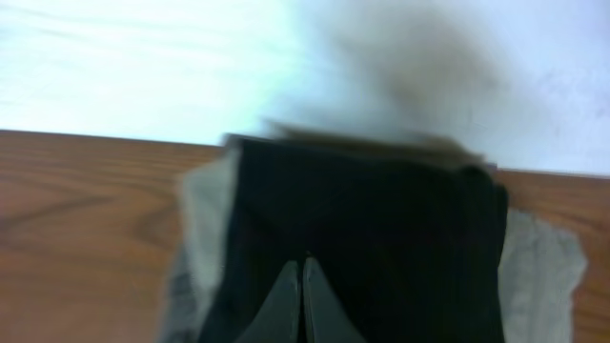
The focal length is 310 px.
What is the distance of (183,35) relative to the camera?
0.19 meters

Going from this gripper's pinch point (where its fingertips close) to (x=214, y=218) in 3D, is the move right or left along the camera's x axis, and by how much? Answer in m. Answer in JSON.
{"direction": "left", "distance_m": 0.063}

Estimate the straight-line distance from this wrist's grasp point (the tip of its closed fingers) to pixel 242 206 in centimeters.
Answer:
13.0

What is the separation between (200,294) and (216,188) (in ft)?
0.26

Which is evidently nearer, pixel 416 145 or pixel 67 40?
pixel 67 40

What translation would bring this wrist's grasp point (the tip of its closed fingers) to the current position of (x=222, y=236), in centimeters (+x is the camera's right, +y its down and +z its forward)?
(-5.6, 1.2, 12.4)

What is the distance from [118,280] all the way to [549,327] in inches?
13.45

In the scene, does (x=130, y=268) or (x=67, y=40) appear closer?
(x=67, y=40)

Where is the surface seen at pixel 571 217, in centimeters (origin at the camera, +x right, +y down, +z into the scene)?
(28.3, 5.0, 32.1)

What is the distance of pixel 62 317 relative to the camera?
0.26 metres

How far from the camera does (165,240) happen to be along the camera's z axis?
29.4 cm

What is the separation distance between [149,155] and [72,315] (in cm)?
15.9

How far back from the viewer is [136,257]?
287 millimetres

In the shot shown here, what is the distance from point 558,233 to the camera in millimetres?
240

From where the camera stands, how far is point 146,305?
0.27 meters

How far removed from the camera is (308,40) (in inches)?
7.46

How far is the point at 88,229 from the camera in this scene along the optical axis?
0.965ft

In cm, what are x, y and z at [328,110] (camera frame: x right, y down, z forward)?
(2.2, -4.9, 25.7)

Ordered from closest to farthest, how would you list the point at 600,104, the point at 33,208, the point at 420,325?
the point at 420,325 → the point at 600,104 → the point at 33,208

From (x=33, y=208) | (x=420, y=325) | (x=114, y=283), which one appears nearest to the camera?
(x=420, y=325)

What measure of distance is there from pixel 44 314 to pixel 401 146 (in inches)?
13.92

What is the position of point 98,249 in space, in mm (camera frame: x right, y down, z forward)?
(-191, 74, 288)

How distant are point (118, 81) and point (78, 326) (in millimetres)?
210

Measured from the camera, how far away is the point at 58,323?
262 mm

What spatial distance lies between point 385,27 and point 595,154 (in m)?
0.27

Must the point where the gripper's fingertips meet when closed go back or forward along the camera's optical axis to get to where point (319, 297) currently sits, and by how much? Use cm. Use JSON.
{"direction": "back", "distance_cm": 2.2}

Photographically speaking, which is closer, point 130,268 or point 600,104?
point 600,104
